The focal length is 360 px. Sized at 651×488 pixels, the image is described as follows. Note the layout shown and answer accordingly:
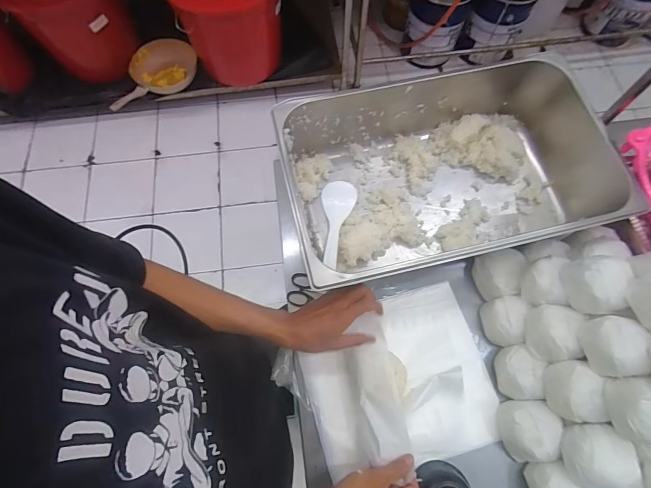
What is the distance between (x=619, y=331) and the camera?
0.480m

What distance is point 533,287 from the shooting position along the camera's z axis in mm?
560

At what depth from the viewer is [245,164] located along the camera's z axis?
1.720m

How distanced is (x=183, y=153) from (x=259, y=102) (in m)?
0.448

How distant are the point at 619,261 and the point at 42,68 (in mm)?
2216

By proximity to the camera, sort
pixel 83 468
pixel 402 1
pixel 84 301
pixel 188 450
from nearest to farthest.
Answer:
1. pixel 83 468
2. pixel 84 301
3. pixel 188 450
4. pixel 402 1

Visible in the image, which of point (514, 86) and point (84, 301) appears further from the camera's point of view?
point (514, 86)

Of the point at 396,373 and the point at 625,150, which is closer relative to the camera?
the point at 396,373

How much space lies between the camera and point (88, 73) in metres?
1.678

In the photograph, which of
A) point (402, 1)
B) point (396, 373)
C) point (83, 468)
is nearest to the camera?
point (83, 468)

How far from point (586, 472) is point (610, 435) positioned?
6.0 cm

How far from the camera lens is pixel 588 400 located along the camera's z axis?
0.491 m

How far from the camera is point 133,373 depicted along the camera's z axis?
26.4 cm

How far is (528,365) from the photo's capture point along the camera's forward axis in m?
0.550

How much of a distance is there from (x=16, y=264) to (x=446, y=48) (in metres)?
2.017

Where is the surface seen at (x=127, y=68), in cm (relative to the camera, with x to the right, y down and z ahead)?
(-93.2, -82.4, 170.1)

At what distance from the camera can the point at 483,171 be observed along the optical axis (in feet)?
2.338

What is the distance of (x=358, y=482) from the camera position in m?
0.452

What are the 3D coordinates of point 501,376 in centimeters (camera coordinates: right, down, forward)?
(27.6, 20.8, 56.9)

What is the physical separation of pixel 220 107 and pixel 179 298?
1580 mm

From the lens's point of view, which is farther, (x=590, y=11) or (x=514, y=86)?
(x=590, y=11)

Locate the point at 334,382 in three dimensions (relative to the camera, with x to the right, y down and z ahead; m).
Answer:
(0.015, 0.222, 0.580)

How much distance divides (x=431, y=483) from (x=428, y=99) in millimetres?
620
